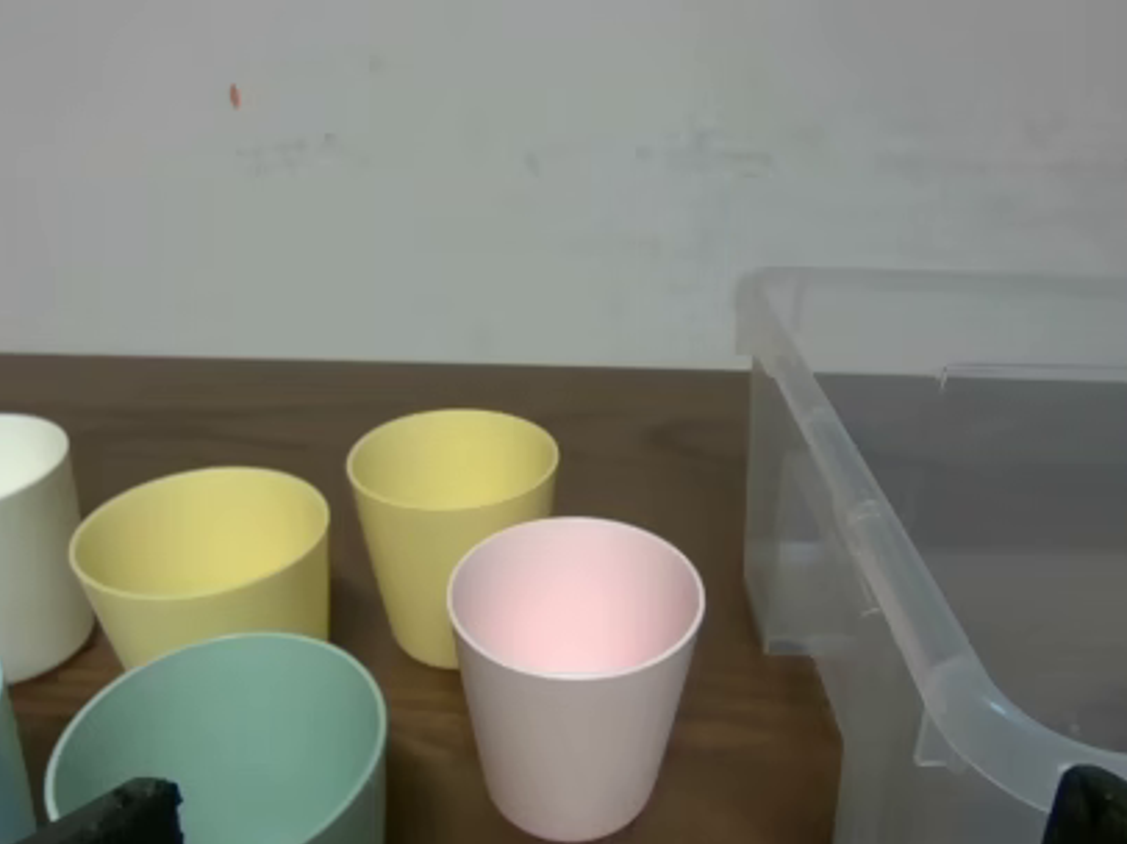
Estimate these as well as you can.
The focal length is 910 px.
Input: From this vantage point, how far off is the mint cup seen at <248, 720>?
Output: 253 mm.
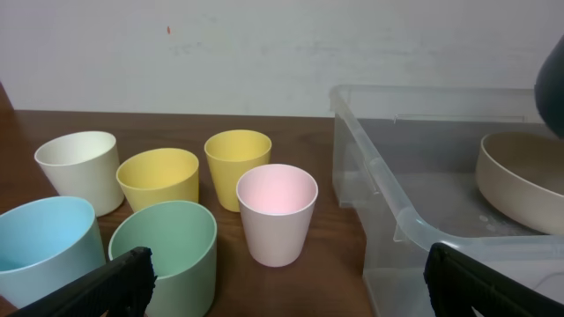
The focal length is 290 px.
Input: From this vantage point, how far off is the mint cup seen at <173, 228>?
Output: 253 mm.
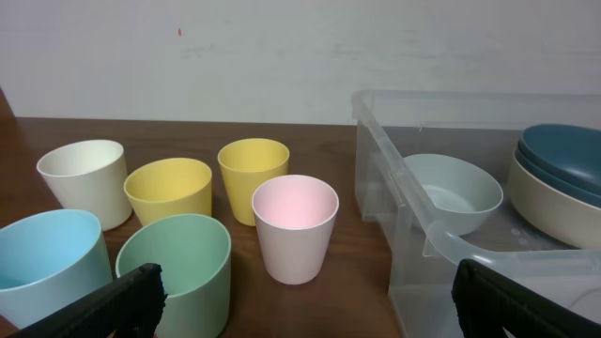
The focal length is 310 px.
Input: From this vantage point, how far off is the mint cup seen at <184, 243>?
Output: 253 mm.
